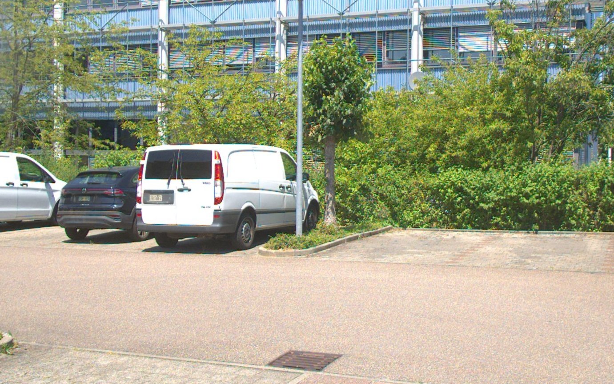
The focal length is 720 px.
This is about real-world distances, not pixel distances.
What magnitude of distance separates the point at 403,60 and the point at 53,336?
25.8 meters

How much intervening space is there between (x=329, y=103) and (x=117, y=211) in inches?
186

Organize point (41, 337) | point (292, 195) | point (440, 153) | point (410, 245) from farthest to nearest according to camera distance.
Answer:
1. point (440, 153)
2. point (292, 195)
3. point (410, 245)
4. point (41, 337)

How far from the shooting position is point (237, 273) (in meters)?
10.6

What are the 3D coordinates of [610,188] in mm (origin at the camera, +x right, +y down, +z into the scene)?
(6443, -55, 14912)

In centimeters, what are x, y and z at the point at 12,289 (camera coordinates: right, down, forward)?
(-395, 124, 993)

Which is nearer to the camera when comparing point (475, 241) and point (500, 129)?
point (475, 241)

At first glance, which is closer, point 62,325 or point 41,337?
point 41,337

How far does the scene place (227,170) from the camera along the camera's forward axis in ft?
42.0

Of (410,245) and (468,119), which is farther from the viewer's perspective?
(468,119)

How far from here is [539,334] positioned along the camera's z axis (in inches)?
267

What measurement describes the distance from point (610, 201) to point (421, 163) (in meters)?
5.30

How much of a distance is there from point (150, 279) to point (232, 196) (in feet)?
9.63

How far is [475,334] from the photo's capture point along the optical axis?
6767 mm

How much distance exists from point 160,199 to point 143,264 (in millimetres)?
1626

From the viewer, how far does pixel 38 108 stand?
1250 inches

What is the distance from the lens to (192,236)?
1312 cm

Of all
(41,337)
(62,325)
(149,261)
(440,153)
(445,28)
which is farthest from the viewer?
(445,28)

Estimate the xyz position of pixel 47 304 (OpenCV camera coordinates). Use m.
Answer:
(-3.11, 1.28, 8.86)

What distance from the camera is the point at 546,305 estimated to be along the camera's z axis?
26.0 ft

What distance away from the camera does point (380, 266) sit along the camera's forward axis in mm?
10899

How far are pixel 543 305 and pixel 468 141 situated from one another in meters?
8.96

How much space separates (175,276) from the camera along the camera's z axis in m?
10.5
